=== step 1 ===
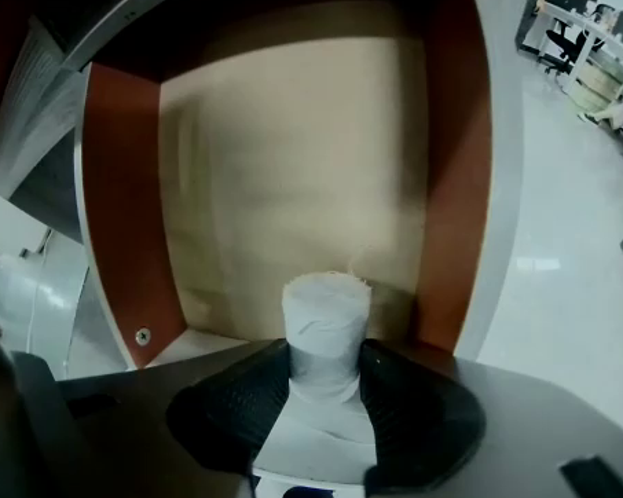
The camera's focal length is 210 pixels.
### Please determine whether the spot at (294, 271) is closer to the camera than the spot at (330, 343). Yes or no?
No.

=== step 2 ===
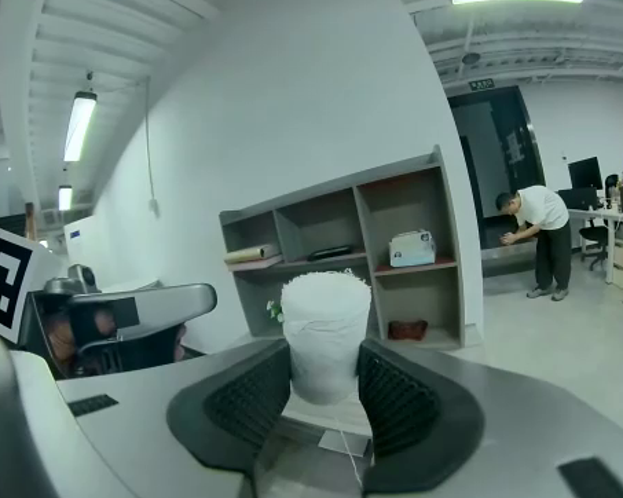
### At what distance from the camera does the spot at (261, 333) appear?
Roughly 96.2 cm.

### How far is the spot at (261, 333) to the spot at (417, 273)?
Roughly 74.7 cm.

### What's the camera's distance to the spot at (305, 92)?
Roughly 70.3 cm.

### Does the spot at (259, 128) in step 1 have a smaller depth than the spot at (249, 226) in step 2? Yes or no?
Yes.

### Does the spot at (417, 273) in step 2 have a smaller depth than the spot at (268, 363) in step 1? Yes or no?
No.

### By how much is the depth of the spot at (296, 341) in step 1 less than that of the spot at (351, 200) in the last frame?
62.2 cm.

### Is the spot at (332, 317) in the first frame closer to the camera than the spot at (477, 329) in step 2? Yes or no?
Yes.

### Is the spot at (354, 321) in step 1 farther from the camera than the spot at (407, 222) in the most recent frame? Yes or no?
No.

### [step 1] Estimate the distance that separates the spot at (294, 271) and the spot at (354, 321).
Roughly 4.8 cm.

